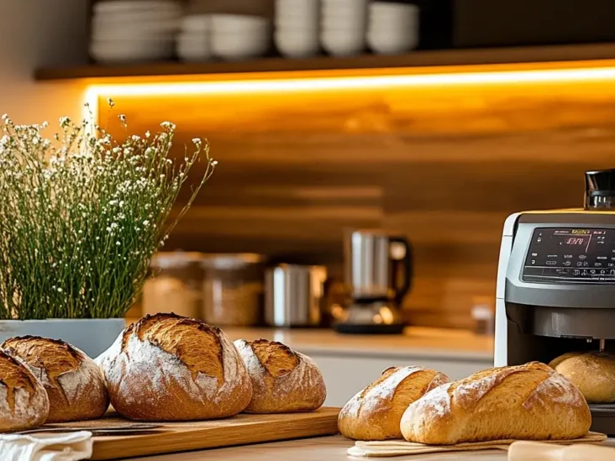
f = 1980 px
Prompt: For this image, determine the depth of the crusty bread loaf at (x=499, y=407).
(a) 5.6 ft (b) 12.7 ft (c) 8.4 ft
Response: (c)

Prompt: In the real world, how long is the crusty bread loaf at (x=499, y=407)?
(a) 0.2 ft (b) 0.4 ft (c) 0.8 ft (d) 1.6 ft
Response: (c)

Prompt: Quick check: the stainless steel kettle wider than 0.25 ft?
(a) No (b) Yes
Response: (b)

